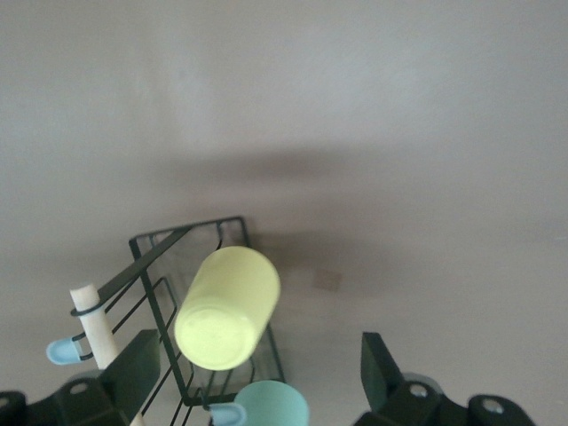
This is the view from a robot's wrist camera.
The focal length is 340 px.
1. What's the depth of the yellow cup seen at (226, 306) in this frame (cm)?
about 22.7 cm
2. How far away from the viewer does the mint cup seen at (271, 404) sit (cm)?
about 34.2 cm
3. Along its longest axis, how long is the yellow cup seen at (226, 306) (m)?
about 0.097 m
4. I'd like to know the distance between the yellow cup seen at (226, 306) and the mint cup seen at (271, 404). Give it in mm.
about 175 mm
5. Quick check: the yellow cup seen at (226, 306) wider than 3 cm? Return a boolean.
true
